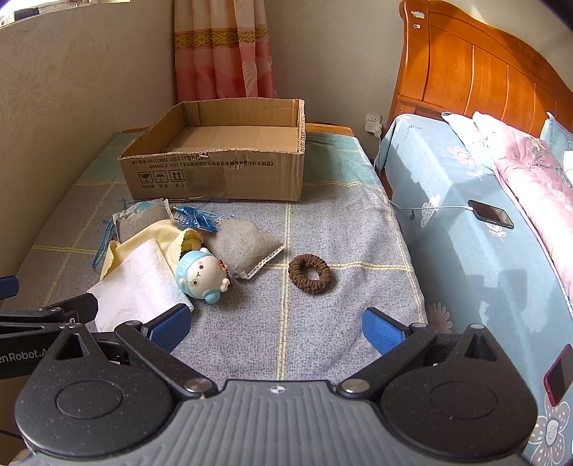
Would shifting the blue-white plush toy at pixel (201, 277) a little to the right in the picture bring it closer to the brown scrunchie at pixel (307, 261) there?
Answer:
yes
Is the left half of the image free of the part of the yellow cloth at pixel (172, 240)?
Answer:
no
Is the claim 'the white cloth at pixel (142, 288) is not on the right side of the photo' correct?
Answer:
yes
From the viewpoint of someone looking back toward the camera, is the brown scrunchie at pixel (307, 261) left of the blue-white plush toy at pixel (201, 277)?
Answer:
yes
